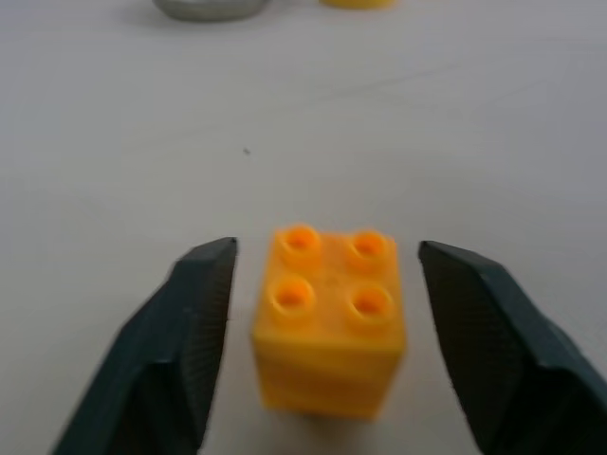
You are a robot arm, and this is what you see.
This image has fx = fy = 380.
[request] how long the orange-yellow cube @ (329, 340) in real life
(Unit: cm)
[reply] 4.7 centimeters
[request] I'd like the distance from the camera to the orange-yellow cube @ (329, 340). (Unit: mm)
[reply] 80 millimeters
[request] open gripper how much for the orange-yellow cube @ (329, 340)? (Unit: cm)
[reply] 3.3 centimeters
